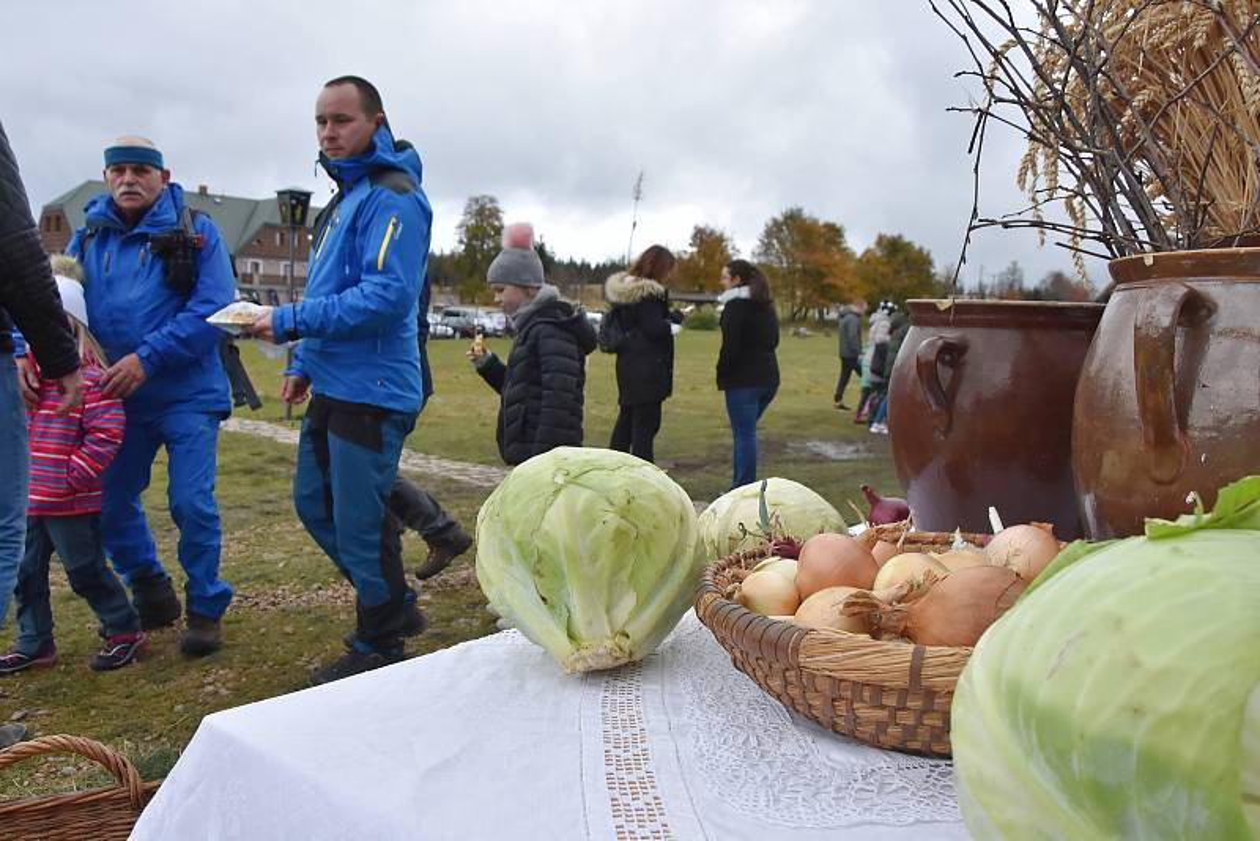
From the camera, how far is the man wearing white cap located at (158, 377)? I need it in m. -> 4.74 m
Actual length of the man wearing white cap located at (158, 377), please. I need it in m. -> 1.80 m
What is the depth value of the blue trousers located at (356, 511)? I need it in m. -> 4.33 m
